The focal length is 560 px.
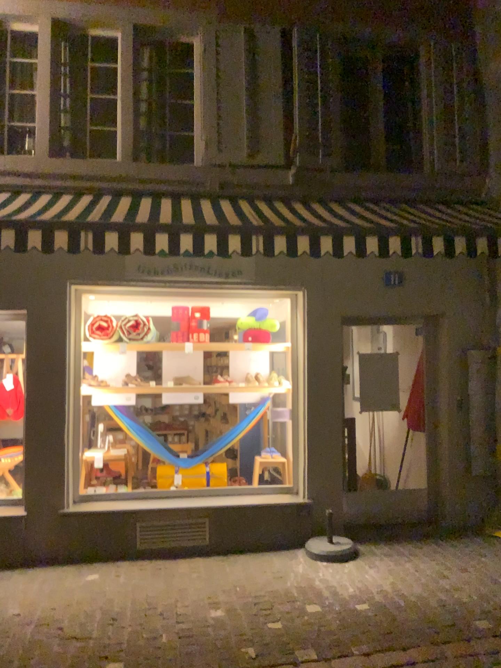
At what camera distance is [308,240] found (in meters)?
4.02

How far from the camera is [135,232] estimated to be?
3.87 metres

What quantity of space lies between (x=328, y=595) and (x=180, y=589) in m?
1.11

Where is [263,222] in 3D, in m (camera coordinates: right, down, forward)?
(0.11, -0.81, 4.33)

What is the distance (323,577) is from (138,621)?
1.47 meters

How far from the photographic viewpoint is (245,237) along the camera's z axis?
399 cm

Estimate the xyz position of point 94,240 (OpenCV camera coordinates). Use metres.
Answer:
(-1.05, -0.59, 3.79)

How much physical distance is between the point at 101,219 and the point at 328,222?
1.72m

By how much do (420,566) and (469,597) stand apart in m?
0.60

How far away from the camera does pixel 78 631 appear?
11.9 feet

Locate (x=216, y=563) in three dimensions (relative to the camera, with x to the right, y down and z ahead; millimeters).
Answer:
(-281, 2024, 4781)

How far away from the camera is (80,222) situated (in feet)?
13.0

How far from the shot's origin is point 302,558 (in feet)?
15.7

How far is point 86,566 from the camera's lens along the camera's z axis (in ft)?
15.8

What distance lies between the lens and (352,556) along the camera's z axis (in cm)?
473

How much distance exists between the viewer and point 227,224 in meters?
4.18
